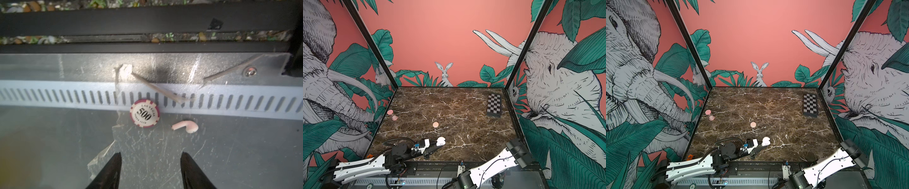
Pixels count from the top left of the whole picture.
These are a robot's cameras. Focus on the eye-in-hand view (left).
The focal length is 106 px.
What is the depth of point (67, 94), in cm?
14.8
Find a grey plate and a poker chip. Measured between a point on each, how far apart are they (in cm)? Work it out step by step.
Grey plate: at (49, 139), depth ~ 18.8 cm
Poker chip: at (144, 113), depth ~ 14.1 cm
Gap in the image plane ~ 17.9 cm
Depth gap = 18.8 - 14.1 = 4.7 cm
Total distance = sqrt(gap in the image plane**2 + depth gap**2) = sqrt(17.9**2 + 4.7**2) = 18.5 cm
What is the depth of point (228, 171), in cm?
17.3
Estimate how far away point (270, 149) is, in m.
0.15
